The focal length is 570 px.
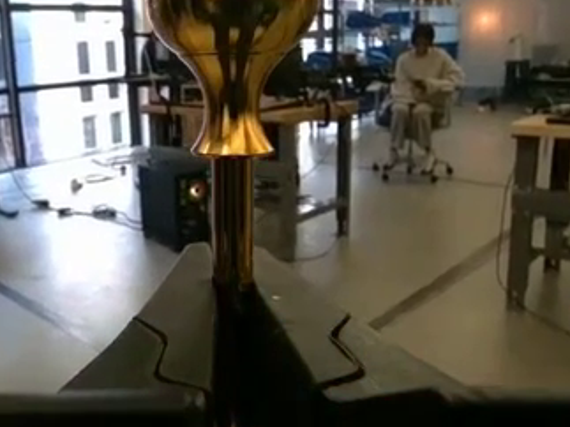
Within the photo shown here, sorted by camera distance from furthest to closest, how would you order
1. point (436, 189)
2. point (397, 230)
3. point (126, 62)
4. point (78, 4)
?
point (126, 62) → point (78, 4) → point (436, 189) → point (397, 230)

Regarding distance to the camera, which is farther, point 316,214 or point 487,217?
point 487,217

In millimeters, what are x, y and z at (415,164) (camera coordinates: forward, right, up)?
(5135, 1079, 424)

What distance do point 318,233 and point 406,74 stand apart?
183.3 centimetres

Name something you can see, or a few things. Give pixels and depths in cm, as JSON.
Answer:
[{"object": "top cup", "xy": [223, 6], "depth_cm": 6.8}]

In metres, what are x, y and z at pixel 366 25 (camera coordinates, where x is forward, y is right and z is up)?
(5.253, 0.709, 1.694)

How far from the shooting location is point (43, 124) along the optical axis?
514.6 centimetres

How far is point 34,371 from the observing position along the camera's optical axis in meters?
2.13

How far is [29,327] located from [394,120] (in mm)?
3442

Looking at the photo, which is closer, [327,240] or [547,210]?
[547,210]

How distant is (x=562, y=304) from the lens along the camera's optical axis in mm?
2831

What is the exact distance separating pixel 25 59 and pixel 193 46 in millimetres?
5614

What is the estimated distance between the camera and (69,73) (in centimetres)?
528.0

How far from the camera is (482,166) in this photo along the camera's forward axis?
5.19 meters

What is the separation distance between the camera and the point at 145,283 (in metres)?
2.96

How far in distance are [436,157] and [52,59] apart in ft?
11.87

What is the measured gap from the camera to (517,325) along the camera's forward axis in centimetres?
263.2

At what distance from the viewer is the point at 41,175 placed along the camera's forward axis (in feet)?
16.38
